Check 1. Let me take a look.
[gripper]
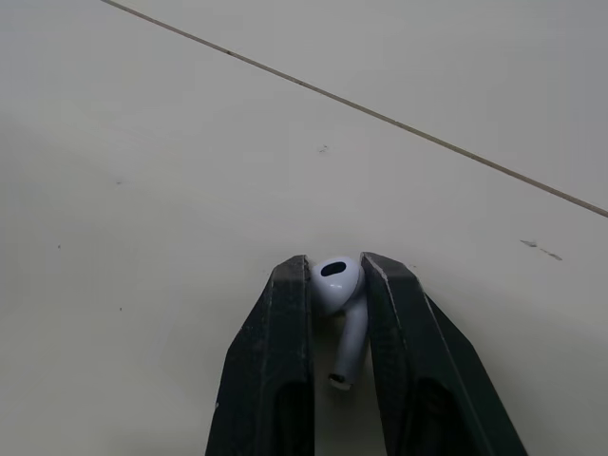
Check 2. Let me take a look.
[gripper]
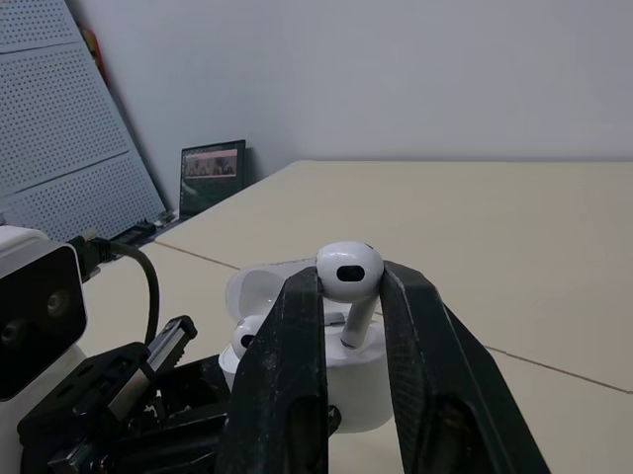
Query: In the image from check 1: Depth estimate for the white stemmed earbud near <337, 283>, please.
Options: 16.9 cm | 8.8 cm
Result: 8.8 cm
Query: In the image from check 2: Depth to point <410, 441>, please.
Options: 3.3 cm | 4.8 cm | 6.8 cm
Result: 6.8 cm
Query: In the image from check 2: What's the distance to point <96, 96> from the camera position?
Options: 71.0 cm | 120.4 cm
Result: 120.4 cm
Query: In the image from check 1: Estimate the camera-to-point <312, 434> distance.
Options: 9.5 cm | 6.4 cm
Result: 6.4 cm
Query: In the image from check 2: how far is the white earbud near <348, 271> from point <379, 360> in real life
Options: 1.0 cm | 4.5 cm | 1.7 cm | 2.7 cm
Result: 2.7 cm
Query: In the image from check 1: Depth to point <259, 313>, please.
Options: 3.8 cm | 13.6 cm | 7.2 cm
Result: 7.2 cm
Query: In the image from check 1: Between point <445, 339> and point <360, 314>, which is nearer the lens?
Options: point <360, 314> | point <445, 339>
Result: point <445, 339>
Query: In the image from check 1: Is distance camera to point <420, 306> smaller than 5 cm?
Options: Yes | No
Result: No
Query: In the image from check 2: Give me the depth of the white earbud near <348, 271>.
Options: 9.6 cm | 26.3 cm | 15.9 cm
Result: 9.6 cm
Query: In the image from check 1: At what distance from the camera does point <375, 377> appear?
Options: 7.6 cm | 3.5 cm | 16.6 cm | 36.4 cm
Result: 7.6 cm
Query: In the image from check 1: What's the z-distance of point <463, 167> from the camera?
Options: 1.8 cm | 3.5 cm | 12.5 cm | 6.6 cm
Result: 12.5 cm
